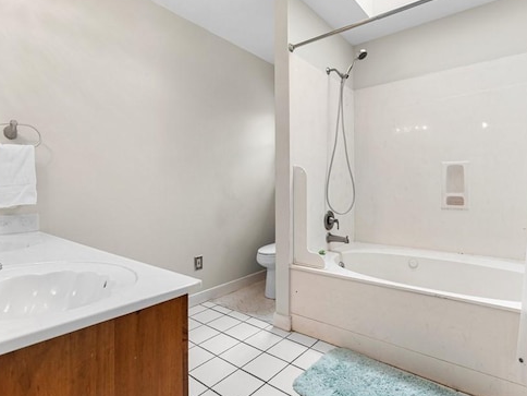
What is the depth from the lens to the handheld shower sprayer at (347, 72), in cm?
234.1
